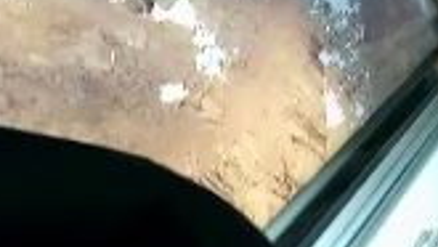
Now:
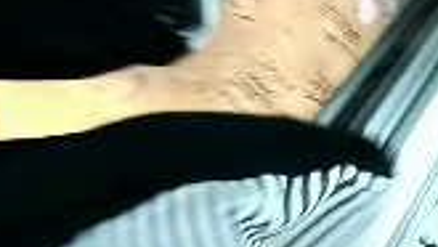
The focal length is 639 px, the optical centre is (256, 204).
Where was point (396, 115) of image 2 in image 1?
[361, 213]
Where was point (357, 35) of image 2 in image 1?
[323, 138]
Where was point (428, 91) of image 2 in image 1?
[395, 191]
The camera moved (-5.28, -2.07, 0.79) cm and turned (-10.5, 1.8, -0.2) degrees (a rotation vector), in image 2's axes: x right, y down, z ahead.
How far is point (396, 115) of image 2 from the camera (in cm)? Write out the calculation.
Match in image 1: (361, 213)
Lens distortion: small
Without the rotation = (361, 213) rotated by (10.5, -1.8, 0.2) degrees = (342, 95)
Disparity in x = 342 - 396 = -54 px
Pixels from centre = 342 - 256 = 86 px
Depth = (focal length × move right - pixels from centre × move ahead) / disparity = (639 × (-5.28) - 86 × 0.79) / (-54) = (-3373.92 - 67.94) / (-54) = -3441.86 / (-54) = 63.7 cm
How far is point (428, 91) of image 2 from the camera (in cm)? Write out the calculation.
Match in image 1: (395, 191)
Lens distortion: small
Without the rotation = (395, 191) rotated by (10.5, -1.8, 0.2) degrees = (377, 73)
Disparity in x = 377 - 428 = -51 px
Pixels from centre = 377 - 256 = 121 px
Depth = (focal length × move right - pixels from centre × move ahead) / disparity = (639 × (-5.28) - 121 × 0.79) / (-51) = (-3373.92 - 95.59) / (-51) = -3469.51 / (-51) = 68.0 cm
